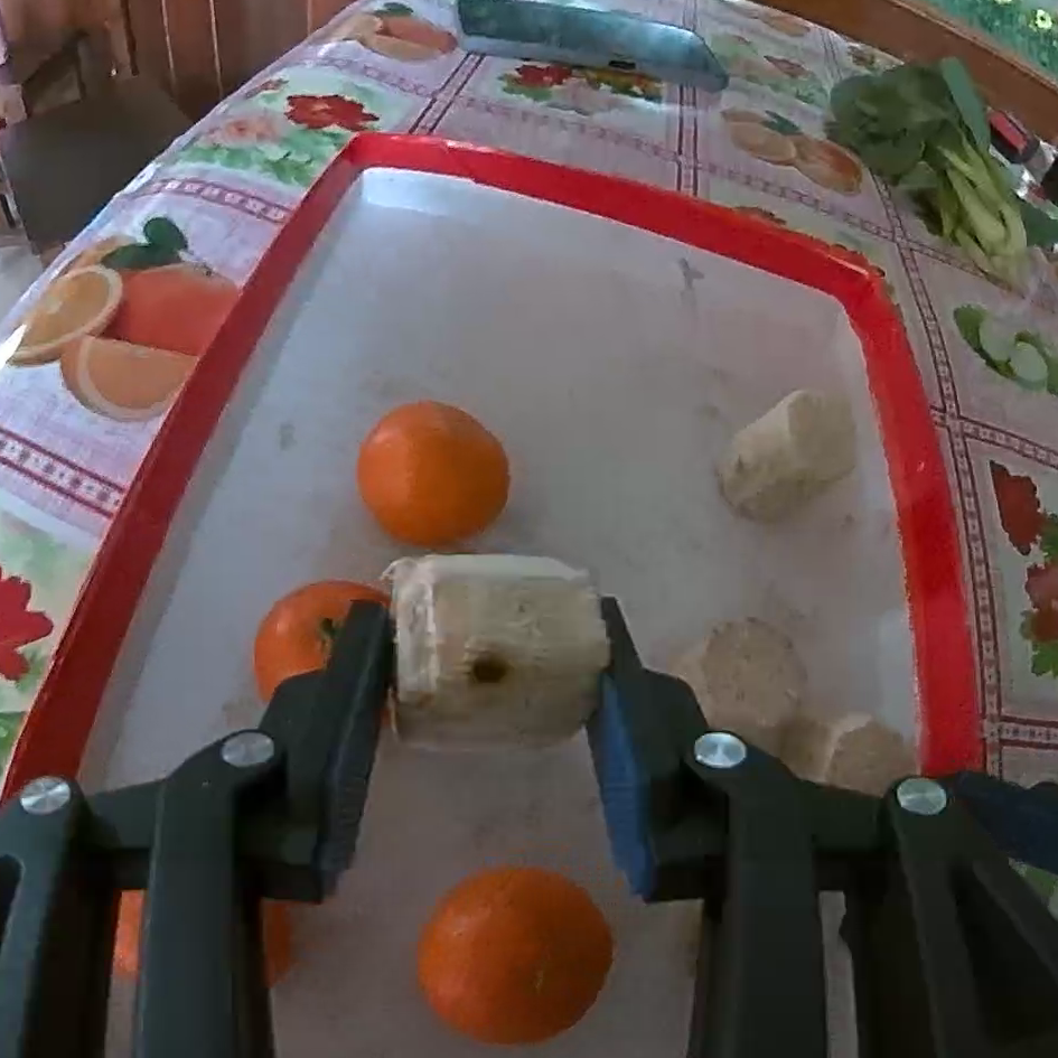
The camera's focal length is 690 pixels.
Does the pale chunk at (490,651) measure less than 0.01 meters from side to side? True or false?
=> false
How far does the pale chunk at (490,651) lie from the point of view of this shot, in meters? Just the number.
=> 0.097
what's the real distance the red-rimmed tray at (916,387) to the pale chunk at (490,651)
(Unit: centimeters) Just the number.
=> 16.9
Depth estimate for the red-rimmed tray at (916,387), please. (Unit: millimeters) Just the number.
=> 186
